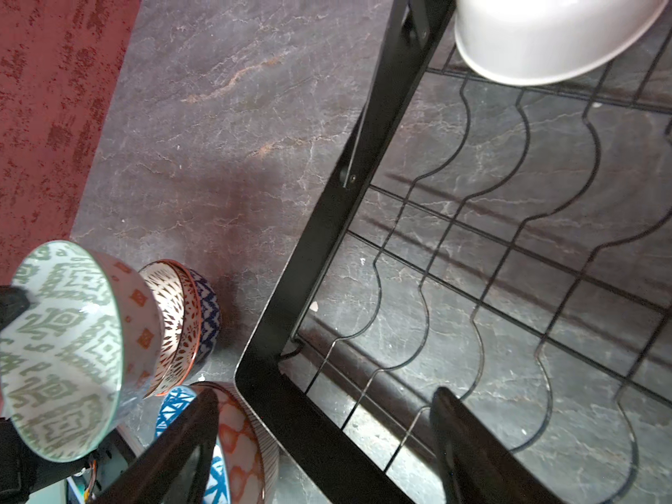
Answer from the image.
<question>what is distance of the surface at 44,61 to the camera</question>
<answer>43.4cm.</answer>
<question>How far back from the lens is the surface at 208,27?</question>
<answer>37.7cm.</answer>
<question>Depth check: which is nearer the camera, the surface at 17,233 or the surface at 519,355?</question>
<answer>The surface at 519,355.</answer>
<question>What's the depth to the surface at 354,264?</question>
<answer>24.5cm.</answer>
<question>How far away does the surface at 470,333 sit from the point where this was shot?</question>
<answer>20.3cm.</answer>
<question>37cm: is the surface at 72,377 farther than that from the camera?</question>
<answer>No.</answer>
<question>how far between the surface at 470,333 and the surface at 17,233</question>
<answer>70.5cm.</answer>
